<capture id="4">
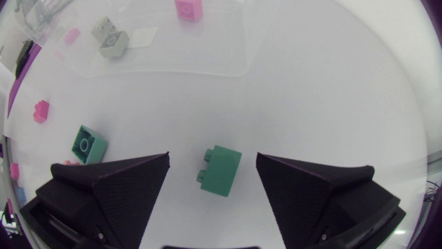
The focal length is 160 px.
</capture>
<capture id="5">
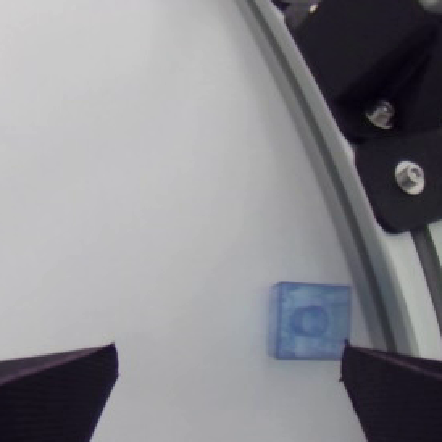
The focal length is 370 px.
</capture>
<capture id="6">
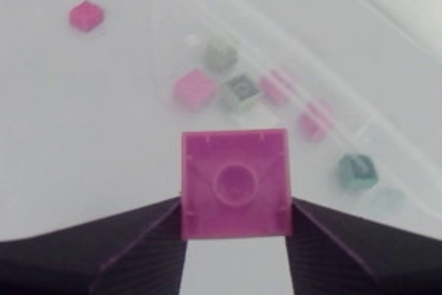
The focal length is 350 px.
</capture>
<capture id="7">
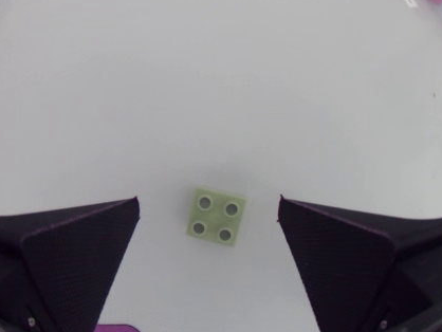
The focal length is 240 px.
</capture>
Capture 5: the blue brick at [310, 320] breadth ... 33 mm
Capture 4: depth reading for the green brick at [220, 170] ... 99 mm
